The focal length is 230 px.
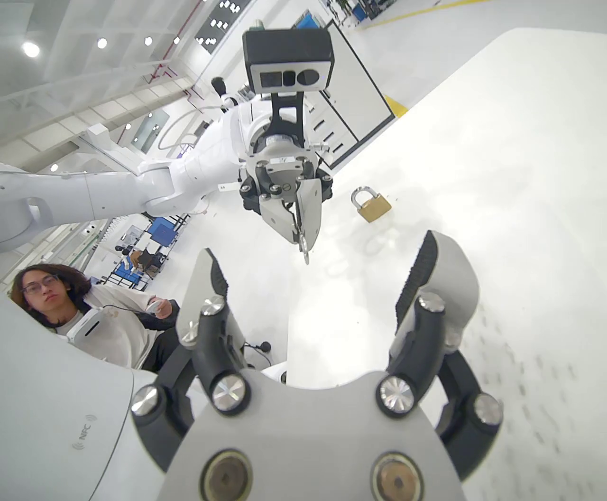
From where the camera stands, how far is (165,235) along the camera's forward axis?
16.403 ft

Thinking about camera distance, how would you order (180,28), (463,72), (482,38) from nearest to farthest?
(463,72) < (482,38) < (180,28)

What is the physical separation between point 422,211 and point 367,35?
5.548 meters

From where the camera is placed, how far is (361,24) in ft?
15.674

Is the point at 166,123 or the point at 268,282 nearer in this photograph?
the point at 268,282

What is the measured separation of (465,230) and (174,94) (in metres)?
7.069

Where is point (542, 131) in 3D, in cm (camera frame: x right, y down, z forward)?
(27.0, -12.4, 23.8)

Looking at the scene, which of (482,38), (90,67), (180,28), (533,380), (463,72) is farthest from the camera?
(180,28)

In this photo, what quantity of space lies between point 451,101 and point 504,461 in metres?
0.492

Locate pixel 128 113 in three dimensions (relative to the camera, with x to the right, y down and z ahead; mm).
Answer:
(-3903, -2761, 4618)

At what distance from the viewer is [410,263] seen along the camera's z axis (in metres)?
0.276

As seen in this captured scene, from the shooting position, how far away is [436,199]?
30.2 centimetres

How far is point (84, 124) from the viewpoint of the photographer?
3934 millimetres

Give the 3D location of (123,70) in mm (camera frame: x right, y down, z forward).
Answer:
(-3936, -3614, 4391)

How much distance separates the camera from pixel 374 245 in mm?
340

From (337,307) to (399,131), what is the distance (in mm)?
381

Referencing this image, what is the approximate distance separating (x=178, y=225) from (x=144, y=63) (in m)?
3.748

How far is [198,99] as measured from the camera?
550.4 centimetres

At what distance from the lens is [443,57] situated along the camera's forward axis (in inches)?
77.43

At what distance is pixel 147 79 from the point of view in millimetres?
5159

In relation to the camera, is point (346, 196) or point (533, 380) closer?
point (533, 380)

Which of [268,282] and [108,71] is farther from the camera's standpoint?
[108,71]

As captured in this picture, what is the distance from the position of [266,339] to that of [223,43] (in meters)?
6.436
